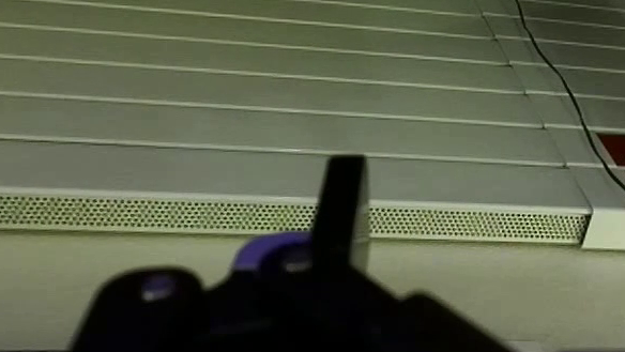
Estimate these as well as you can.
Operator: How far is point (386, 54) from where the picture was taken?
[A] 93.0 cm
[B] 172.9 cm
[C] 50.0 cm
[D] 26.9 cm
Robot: A
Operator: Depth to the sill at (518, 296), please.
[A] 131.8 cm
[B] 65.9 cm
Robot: B
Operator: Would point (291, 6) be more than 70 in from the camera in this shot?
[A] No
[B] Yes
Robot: A
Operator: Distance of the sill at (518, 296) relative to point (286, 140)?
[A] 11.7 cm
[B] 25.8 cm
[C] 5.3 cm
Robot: B
